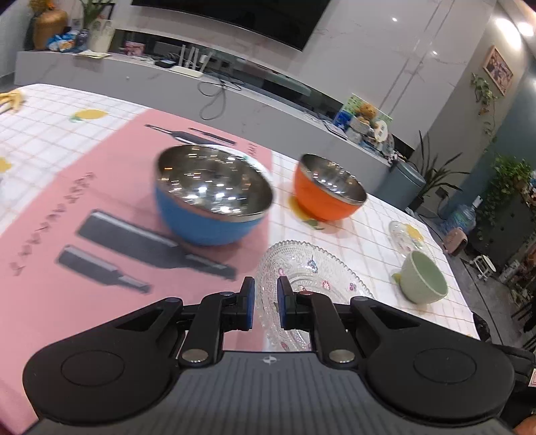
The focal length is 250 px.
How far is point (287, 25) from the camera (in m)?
1.146
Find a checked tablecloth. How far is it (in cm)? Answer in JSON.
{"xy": [362, 241], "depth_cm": 43.9}
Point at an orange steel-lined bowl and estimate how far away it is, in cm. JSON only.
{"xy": [327, 192], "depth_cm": 35.2}
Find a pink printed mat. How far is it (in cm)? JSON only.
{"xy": [84, 201], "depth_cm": 24.0}
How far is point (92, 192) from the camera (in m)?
0.255
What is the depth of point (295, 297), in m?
0.109
